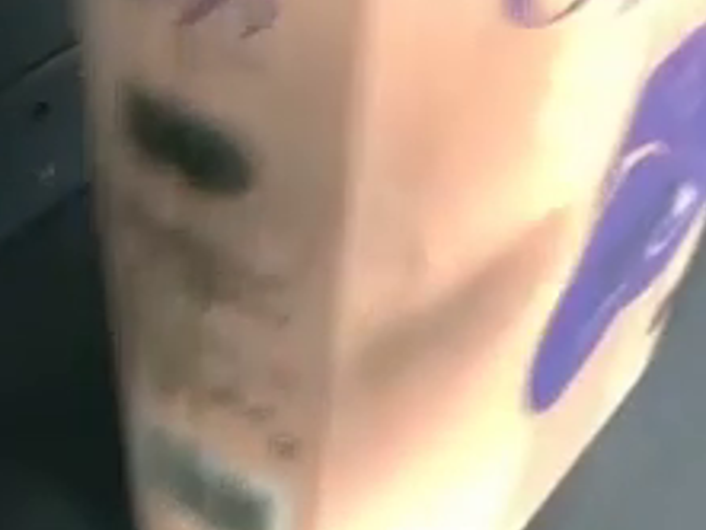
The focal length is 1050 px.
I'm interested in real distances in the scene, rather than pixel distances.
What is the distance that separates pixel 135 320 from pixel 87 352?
0.382 ft

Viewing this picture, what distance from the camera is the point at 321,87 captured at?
123mm

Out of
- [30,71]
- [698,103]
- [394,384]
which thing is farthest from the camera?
[30,71]

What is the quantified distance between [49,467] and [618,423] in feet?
0.49

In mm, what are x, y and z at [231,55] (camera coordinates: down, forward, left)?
(-25, 124, 15)

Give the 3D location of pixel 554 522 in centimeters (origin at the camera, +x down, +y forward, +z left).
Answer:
(6.3, 25.8, -4.9)

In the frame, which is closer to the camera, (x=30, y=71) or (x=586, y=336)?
(x=586, y=336)

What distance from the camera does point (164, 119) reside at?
13.6 centimetres

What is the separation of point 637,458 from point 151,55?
19.1 centimetres

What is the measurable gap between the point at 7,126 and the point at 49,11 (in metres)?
0.03

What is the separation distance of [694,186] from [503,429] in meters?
0.07

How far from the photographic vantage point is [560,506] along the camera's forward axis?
0.26 m

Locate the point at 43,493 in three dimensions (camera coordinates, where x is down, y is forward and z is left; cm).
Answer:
(5.6, 24.7, 7.6)

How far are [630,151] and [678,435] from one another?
135mm

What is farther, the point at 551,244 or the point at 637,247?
the point at 637,247

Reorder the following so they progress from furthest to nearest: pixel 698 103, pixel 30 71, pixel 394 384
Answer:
1. pixel 30 71
2. pixel 698 103
3. pixel 394 384

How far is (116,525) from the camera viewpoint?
0.796 feet

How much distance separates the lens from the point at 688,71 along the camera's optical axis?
0.577ft

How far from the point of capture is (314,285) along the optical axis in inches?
5.64

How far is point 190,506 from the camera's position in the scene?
18.9cm

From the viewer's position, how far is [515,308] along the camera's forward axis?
0.17 metres

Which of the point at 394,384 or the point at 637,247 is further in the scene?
the point at 637,247

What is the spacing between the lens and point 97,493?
24.8cm
